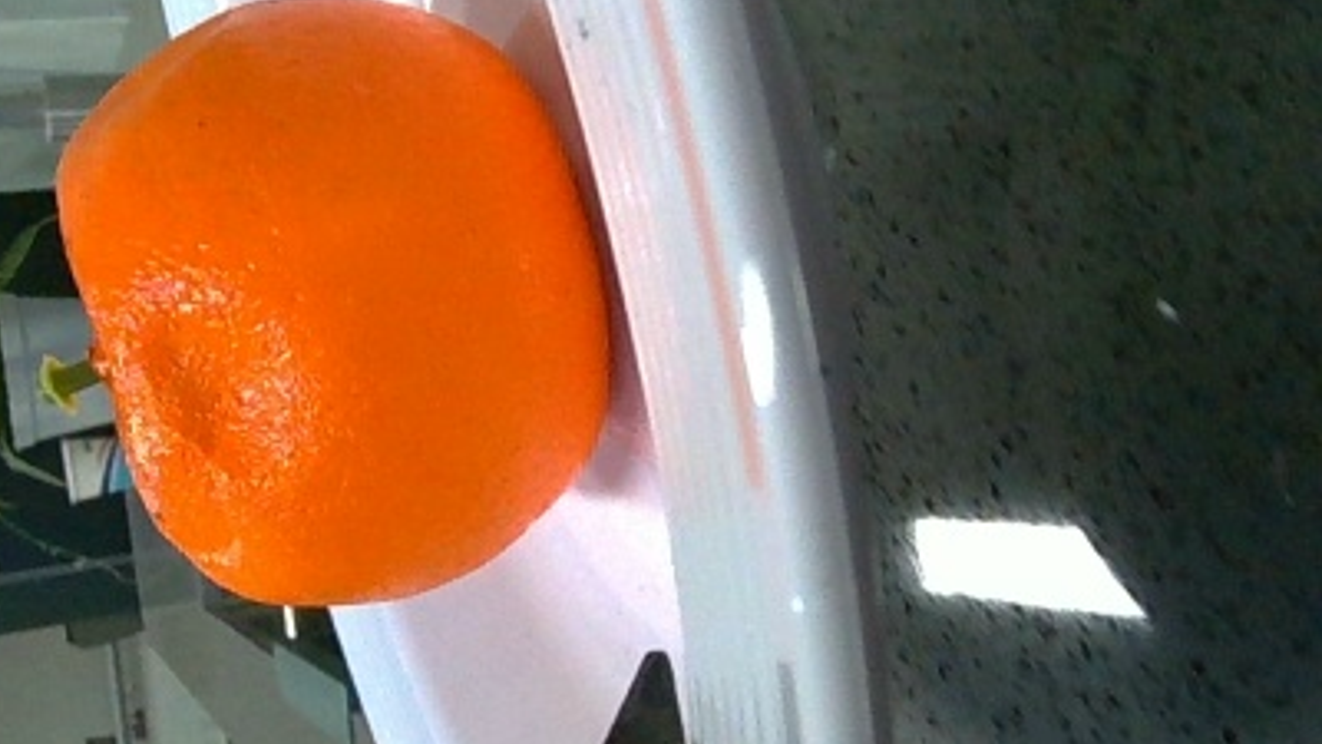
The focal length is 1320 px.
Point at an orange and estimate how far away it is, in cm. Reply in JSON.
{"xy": [325, 216], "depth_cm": 12.4}
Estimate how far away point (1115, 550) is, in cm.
19.0
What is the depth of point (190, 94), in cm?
12.7
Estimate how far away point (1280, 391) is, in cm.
16.1
